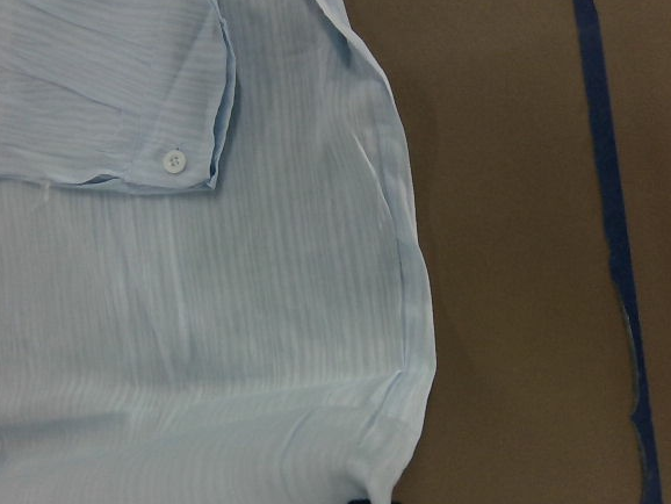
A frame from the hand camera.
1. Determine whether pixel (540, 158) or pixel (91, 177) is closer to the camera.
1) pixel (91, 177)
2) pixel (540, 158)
2
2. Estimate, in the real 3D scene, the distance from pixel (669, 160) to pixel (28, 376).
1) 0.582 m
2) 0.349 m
2
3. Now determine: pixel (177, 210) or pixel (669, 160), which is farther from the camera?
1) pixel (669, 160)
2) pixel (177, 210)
2
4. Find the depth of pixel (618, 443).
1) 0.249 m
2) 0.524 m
1
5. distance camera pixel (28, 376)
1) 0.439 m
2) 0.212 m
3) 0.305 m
3
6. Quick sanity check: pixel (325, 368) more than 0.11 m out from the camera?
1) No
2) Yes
2
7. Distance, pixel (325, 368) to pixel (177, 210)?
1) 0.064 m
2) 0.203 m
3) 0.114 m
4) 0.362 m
3
